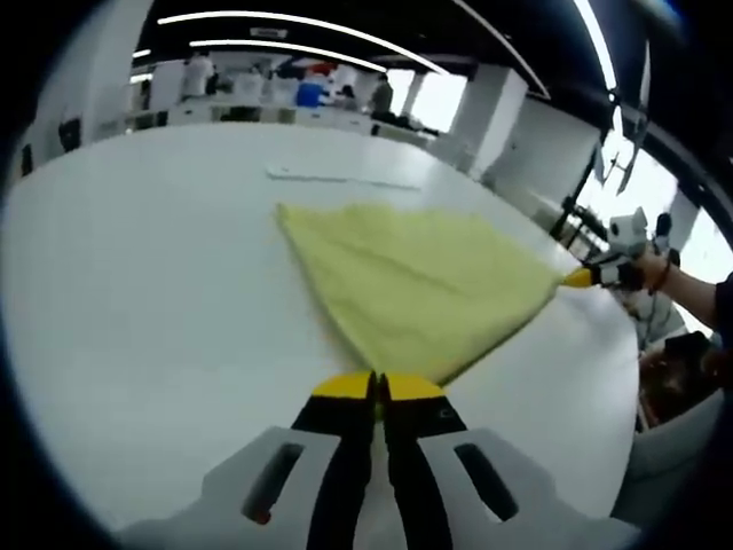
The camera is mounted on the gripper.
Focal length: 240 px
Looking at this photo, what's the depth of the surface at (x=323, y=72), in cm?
450.8cm or so.
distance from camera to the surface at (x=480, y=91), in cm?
The camera is 325.8cm from the surface at (x=480, y=91).
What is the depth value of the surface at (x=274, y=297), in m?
Around 0.158m.
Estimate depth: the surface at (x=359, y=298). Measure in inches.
About 6.6in.
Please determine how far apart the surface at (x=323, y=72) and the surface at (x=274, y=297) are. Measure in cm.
Estimated: 666.1cm.
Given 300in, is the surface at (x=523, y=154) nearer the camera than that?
yep
